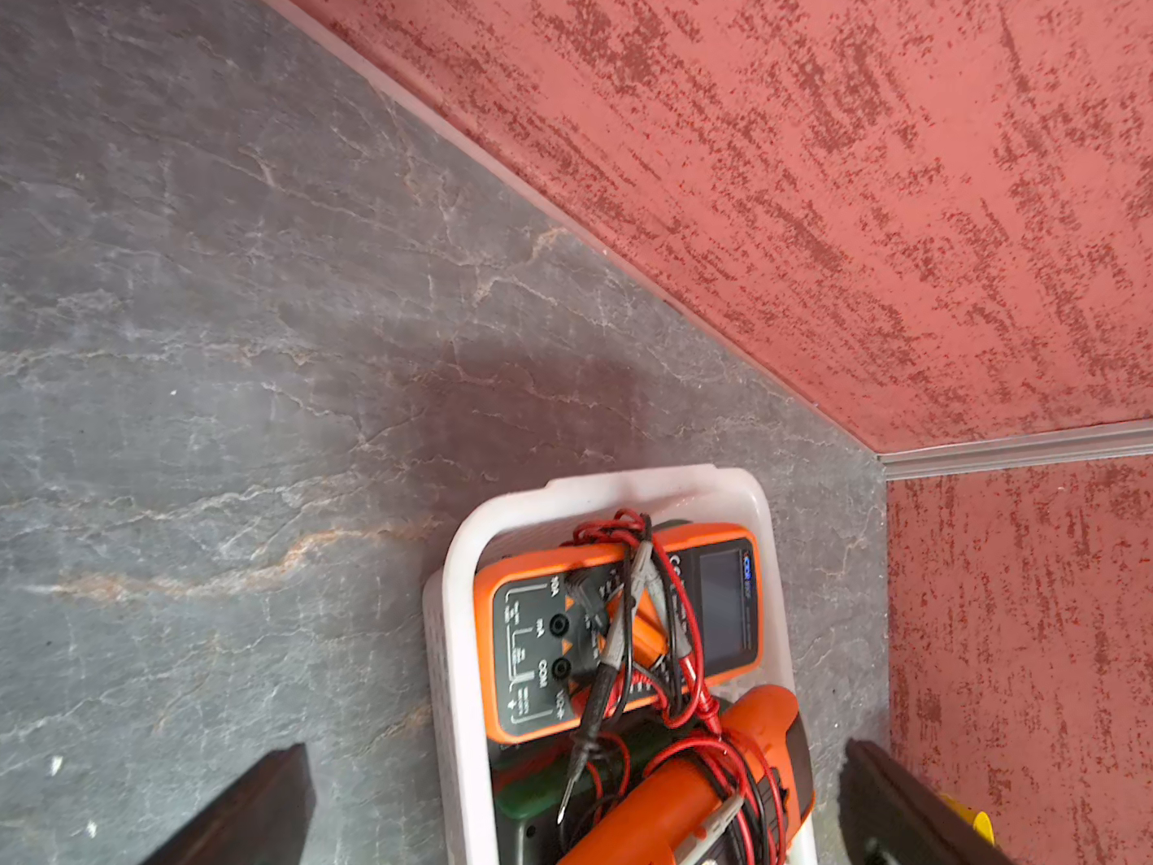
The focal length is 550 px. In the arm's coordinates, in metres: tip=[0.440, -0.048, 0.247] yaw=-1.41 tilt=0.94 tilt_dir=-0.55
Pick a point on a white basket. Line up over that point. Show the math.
White basket: at (524, 521)
Spot straight below the gripper: (251, 648)
Error right in the picture ≈ 0.086 m
Error up in the picture ≈ 0.055 m
Picture right, in the arm's axes = (cos(yaw), sin(yaw)) = (cos(-1.41), sin(-1.41)) = (0.160, -0.987)
Picture up, in the arm's axes = (-sin(yaw), cos(yaw)) = (0.987, 0.160)
Move = error right · picture right + error up · picture up = 0.086 · (0.160, -0.987) + 0.055 · (0.987, 0.160) = (0.068, -0.076) m
Goal = tip + move = (0.440, -0.048) + (0.068, -0.076) = (0.508, -0.124) m
Distance to move = √(0.068² + (-0.076)²) = 0.102 m
Lined up before the move (within 0.02 m)? 0.102 ≥ 0.02, so no
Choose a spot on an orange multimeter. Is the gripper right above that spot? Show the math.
Orange multimeter: at (546, 596)
Spot straight below the gripper: (251, 648)
Error right in the picture ≈ 0.093 m
Error up in the picture ≈ 0.023 m
Picture right, in the arm's axes = (cos(yaw), sin(yaw)) = (cos(-1.41), sin(-1.41)) = (0.160, -0.987)
Picture up, in the arm's axes = (-sin(yaw), cos(yaw)) = (0.987, 0.160)
Move = error right · picture right + error up · picture up = 0.093 · (0.160, -0.987) + 0.023 · (0.987, 0.160) = (0.038, -0.088) m
Goal = tip + move = (0.440, -0.048) + (0.038, -0.088) = (0.478, -0.136) m
Distance to move = √(0.038² + (-0.088)²) = 0.096 m
Lined up (within 0.02 m)? 0.096 ≥ 0.02, so no
